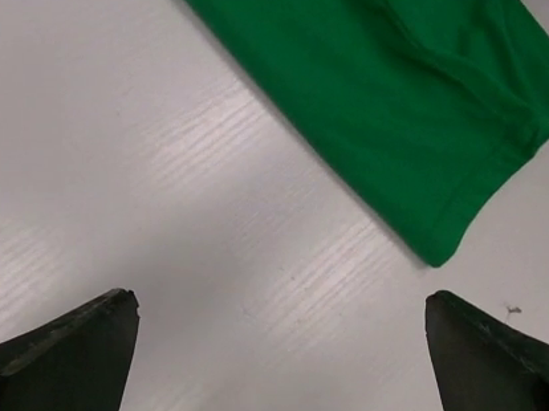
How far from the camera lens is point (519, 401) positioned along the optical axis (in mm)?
67

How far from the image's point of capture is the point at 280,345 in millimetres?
270

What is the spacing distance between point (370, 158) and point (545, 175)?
14.5 centimetres

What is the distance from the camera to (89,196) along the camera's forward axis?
0.816ft

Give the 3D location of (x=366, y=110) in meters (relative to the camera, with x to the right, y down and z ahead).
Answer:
(0.054, -0.055, 0.304)

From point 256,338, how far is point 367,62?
0.171 m

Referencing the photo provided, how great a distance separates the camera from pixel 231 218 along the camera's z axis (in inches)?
10.69

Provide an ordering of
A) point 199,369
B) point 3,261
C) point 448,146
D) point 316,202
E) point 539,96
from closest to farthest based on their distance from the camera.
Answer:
1. point 3,261
2. point 199,369
3. point 316,202
4. point 448,146
5. point 539,96

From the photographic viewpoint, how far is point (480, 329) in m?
0.105

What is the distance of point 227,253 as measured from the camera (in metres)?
0.268

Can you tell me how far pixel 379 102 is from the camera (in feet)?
1.010

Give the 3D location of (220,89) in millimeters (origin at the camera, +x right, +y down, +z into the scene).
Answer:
(-28, -61, 281)

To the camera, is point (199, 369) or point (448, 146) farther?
point (448, 146)

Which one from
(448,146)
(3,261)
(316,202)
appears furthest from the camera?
(448,146)

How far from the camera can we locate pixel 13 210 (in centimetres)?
23.7

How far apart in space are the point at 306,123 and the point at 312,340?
119mm

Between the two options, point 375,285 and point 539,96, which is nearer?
point 375,285

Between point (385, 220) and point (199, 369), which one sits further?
point (385, 220)

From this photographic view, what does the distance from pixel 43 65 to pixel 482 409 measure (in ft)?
0.798

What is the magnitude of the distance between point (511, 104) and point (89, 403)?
30.2 centimetres

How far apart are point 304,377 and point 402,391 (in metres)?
0.063

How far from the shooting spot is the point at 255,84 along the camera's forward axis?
0.288 meters

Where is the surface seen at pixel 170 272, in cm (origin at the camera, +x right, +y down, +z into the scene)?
(-5.1, 3.3, 25.6)
